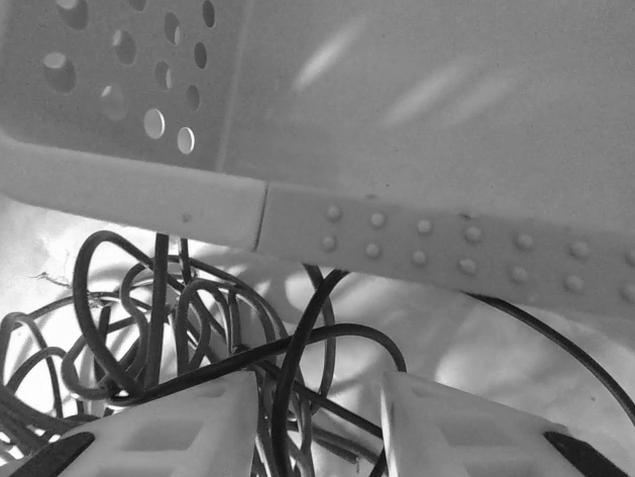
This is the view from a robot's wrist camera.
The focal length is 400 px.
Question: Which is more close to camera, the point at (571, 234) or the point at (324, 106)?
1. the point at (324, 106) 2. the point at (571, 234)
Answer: 2

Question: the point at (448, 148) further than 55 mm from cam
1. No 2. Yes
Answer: 2

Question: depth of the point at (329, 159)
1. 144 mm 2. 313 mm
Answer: 1

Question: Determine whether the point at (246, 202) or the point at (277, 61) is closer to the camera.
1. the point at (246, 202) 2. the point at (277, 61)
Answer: 1

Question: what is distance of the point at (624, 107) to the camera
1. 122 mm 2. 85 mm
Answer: 1

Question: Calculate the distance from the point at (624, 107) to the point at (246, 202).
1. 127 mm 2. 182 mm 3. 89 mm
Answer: 1

